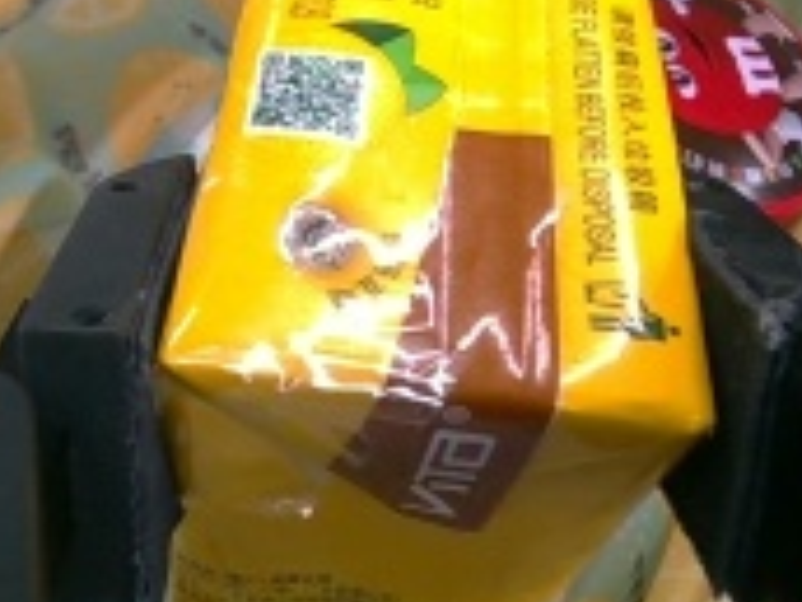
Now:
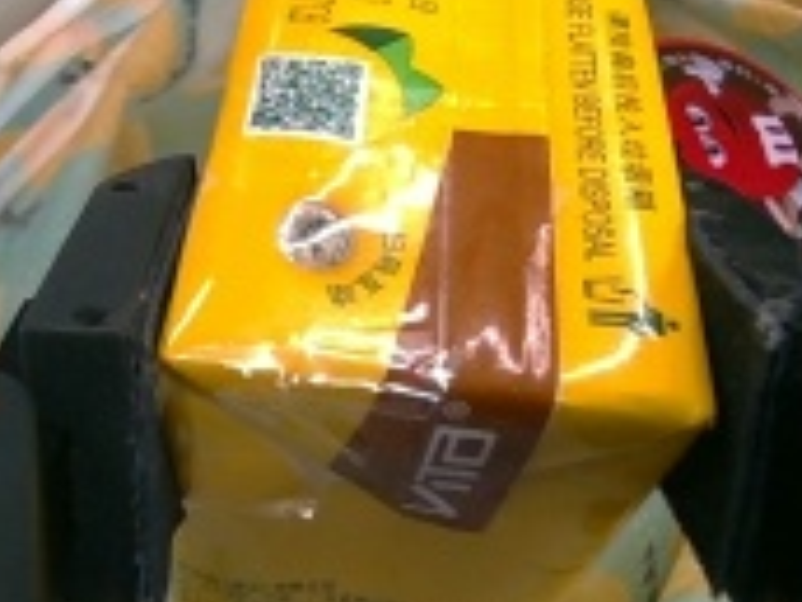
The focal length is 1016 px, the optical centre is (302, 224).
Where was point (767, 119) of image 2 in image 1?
[742, 41]
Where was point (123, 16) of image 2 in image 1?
out of view
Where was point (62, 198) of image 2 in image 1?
out of view
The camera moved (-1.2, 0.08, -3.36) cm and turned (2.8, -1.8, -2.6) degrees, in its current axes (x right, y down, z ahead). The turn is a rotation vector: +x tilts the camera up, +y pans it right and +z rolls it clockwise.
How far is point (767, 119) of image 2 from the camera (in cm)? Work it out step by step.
Match in image 1: (742, 41)
Lens distortion: small
Corrected for the turn = (742, 41) rotated by (-2.8, 1.8, 2.6) degrees = (784, 111)
Shift in x = 784 − 767 = 17 px
Pixels from centre = 784 − 302 = 482 px
Depth = (focal length × move right − pixels from centre × move ahead) ÷ shift = (1016 × (-1.2) − 482 × (-3.36)) ÷ 17 = (-1219.2 − (-1619.52)) ÷ 17 = 400.32 ÷ 17 = 23.5 cm
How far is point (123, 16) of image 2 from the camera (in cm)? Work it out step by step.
Match in image 1: out of view, so can't triangulate
Depth by eye ≈ 24.7 cm
